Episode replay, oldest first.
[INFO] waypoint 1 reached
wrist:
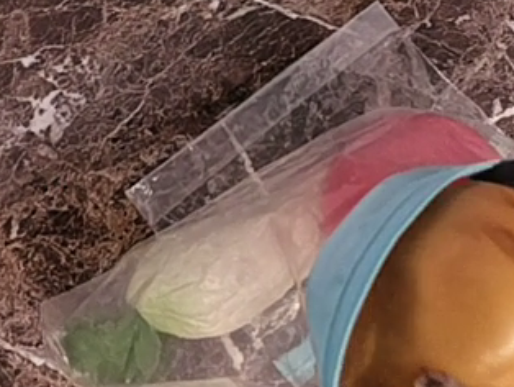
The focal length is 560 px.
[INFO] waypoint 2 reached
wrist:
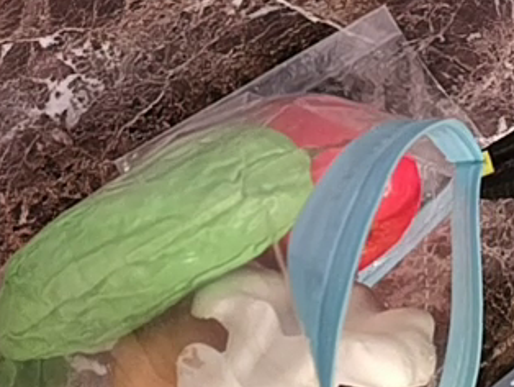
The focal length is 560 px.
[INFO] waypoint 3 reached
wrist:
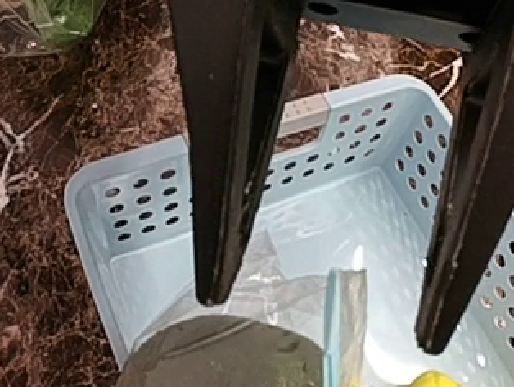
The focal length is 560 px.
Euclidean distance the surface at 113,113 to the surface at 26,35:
8.8 centimeters
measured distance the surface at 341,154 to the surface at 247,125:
23.9 centimeters
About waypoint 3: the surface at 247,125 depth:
10.4 centimeters
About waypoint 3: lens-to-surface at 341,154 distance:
33.7 centimeters
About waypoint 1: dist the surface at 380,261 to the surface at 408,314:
1.2 centimeters
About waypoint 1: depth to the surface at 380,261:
8.6 centimeters
